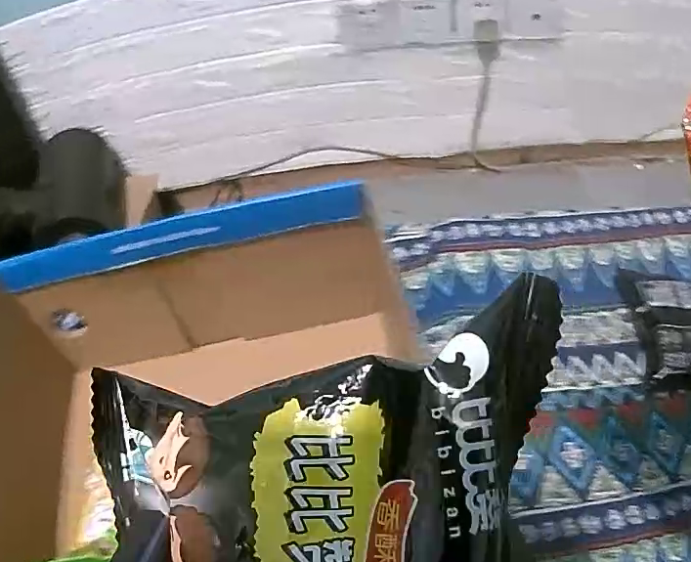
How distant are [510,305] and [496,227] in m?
0.326

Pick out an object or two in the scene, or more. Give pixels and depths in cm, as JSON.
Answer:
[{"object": "open blue cardboard box", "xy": [216, 240], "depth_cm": 32.1}, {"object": "blue patterned cloth", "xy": [646, 519], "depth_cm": 28.7}]

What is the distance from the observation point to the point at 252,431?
0.105 m

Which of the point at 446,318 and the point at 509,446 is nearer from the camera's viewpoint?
the point at 509,446

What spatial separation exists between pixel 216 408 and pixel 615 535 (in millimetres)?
264

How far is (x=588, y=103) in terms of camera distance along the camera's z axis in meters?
0.966

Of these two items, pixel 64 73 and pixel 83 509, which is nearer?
pixel 83 509

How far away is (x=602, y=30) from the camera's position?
857 millimetres

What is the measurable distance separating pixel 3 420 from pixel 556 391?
1.047ft

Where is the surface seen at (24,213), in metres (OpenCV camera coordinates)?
(-0.444, -0.107, 0.754)

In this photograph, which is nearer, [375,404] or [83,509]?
[375,404]

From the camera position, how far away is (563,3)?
821 mm

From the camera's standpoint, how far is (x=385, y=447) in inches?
3.71

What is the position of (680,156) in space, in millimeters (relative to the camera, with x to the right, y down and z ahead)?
(662, -266, 1047)

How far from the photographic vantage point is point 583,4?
32.31 inches

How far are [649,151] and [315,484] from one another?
1151mm

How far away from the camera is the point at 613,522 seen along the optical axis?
284 mm

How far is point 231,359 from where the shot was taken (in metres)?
0.380
